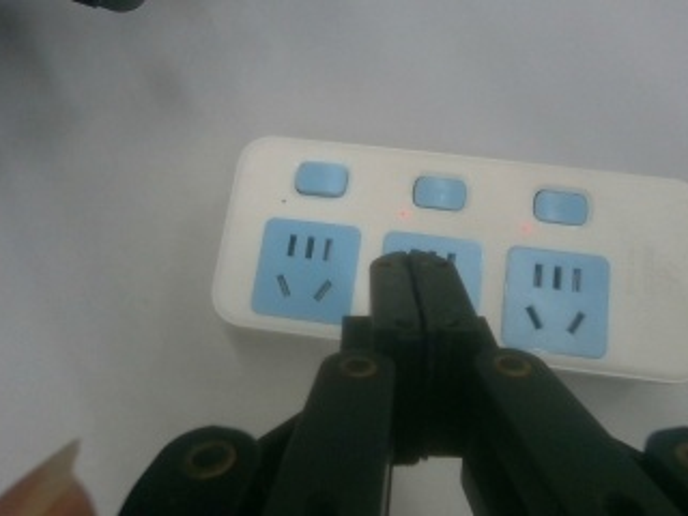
Between the spot at (153, 439) and the spot at (588, 237), the more distant from the lens is the spot at (153, 439).
From the lens, the power strip @ (665, 280) is about 14.9 centimeters away.
Of the spot at (609, 332) and the spot at (59, 287), the one sitting further away is the spot at (59, 287).
The spot at (489, 125) and the power strip @ (665, 280) sit about 9.1 centimeters from each other.
From where the picture was taken, the spot at (95, 198) is about 20.5 centimeters away.
The spot at (185, 147) has a depth from the camera of 20.6 centimeters.
The spot at (489, 125) has a depth from the camera of 19.6 centimeters.
